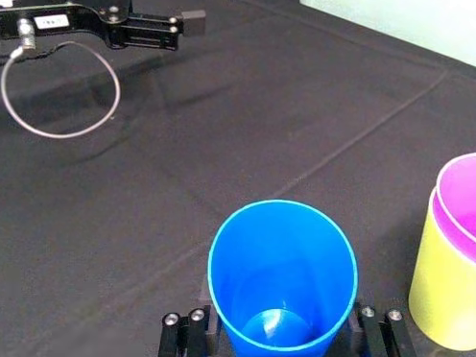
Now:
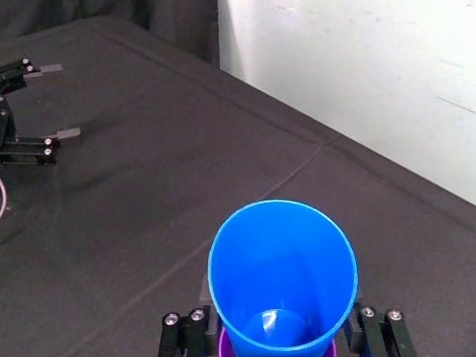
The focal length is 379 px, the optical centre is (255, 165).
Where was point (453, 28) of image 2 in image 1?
out of view
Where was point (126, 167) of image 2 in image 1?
[229, 87]
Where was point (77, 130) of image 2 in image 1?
[203, 13]
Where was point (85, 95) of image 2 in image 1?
hidden
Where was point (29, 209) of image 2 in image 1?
[133, 120]
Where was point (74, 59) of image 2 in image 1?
[160, 0]
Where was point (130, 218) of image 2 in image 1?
[243, 130]
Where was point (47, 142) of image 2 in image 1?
[172, 21]
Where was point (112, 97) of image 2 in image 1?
[204, 30]
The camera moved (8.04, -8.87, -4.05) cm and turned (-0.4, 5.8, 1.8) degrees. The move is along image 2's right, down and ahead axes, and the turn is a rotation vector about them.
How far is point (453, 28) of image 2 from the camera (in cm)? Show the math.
Match in image 1: out of view, so can't triangulate
Estimated depth ≈ 58.2 cm
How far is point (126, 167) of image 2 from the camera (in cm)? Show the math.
Match in image 1: (229, 87)
Lens distortion: small
Without the rotation = (229, 87) rotated by (0.4, -5.8, -1.8) degrees = (187, 85)
Disparity in y = 85 - 167 = -82 px
Pixels from centre = 85 - 165 = -80 px
Depth = (focal length * move down - pixels from centre * move ahead) / disparity = (379 * (-8.87) - (-80) * (-4.05)) / (-82) = (-3361.73 - 324) / (-82) = -3685.73 / (-82) = 44.9 cm
